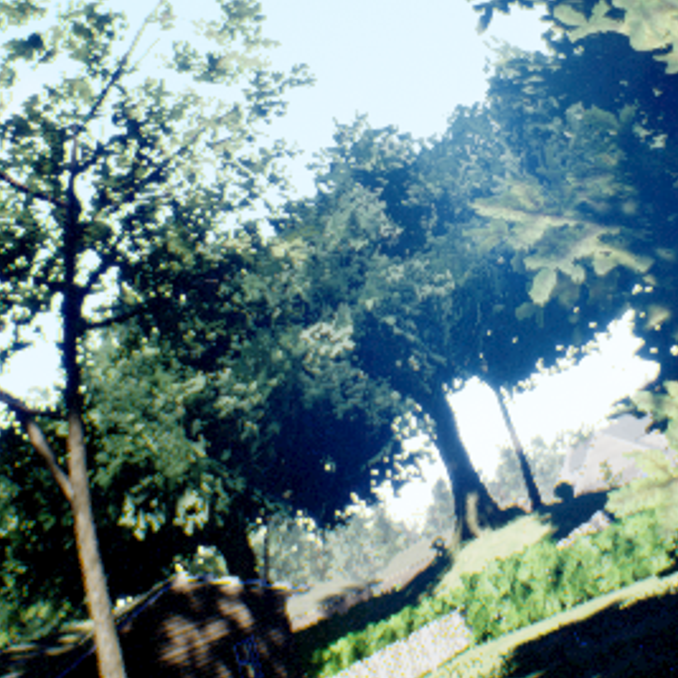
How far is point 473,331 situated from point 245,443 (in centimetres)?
1936

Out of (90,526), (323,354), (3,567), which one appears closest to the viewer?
(90,526)

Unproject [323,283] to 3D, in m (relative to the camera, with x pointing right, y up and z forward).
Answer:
(-0.63, 3.65, 49.55)

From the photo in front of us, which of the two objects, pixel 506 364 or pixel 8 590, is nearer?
pixel 8 590

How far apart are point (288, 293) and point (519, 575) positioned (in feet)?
88.9

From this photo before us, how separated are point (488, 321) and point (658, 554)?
29.5 metres

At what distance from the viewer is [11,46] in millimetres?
22263

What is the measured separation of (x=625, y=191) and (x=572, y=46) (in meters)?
3.27

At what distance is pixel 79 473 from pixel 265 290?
23907mm

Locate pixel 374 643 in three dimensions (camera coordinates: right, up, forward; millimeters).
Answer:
(2361, -14906, 46186)

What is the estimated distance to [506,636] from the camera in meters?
30.9

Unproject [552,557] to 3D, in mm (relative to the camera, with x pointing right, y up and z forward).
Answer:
(7708, -7387, 29968)

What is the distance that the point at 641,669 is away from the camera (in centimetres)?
1497

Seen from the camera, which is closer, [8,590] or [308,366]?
[308,366]

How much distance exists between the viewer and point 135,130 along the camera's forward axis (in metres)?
25.8

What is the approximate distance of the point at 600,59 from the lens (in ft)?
28.3

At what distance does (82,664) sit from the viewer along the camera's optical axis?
33570mm

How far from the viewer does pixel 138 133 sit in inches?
938

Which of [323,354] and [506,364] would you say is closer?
[323,354]

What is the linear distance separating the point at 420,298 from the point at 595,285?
47207 mm

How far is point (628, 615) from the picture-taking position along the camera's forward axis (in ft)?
70.1

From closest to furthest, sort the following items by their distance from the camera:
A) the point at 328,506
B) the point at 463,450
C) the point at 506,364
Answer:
the point at 328,506 < the point at 506,364 < the point at 463,450

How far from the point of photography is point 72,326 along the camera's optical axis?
26.1m
